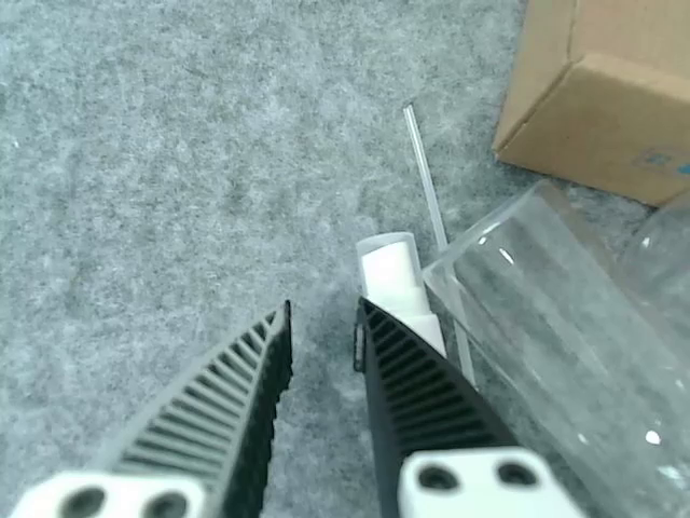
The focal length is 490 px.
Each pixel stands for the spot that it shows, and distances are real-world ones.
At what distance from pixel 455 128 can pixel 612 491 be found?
113mm

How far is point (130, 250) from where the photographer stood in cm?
14.7

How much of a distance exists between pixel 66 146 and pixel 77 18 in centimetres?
4.7

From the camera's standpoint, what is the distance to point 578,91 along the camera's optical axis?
0.369 ft

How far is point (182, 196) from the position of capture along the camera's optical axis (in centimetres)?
15.0

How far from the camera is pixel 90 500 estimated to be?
2.78 inches

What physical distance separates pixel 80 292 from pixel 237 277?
0.047 meters

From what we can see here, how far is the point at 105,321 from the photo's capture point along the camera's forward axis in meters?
0.143

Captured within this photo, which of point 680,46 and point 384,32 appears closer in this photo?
point 680,46

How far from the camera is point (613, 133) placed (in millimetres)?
122

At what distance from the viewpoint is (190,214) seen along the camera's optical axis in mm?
149

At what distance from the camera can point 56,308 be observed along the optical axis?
0.470 ft

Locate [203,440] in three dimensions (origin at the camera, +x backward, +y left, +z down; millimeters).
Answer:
(-84, 24, 31)

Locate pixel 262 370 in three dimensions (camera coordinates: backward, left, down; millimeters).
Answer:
(-101, 17, 22)

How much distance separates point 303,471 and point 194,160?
0.322 feet

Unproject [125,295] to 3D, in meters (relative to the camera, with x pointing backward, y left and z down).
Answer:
(-0.144, 0.064, 0.009)

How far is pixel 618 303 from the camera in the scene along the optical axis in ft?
0.463
